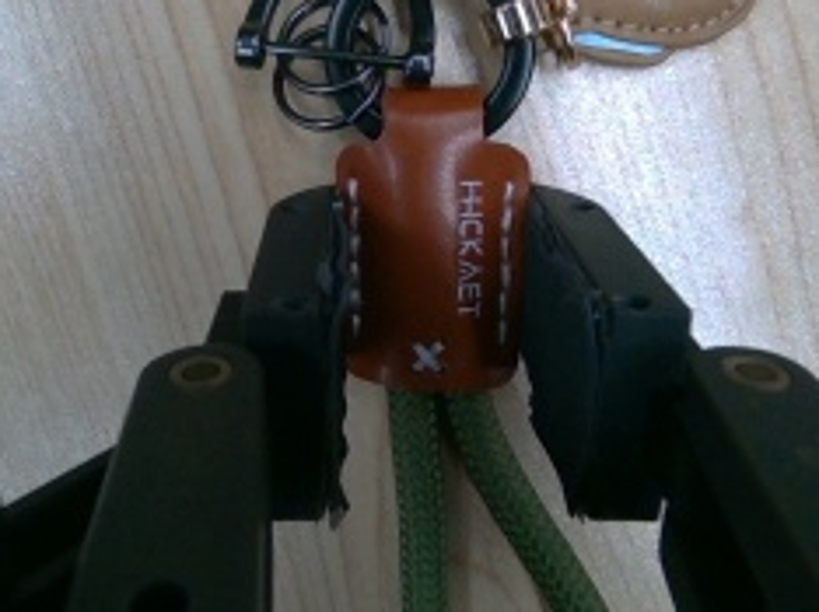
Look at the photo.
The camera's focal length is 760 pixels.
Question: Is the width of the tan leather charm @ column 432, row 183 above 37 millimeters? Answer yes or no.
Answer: no

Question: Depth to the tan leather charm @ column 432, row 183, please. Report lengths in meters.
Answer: I'd say 0.085 meters.

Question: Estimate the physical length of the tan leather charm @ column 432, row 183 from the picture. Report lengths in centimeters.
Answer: 3.4 centimeters.

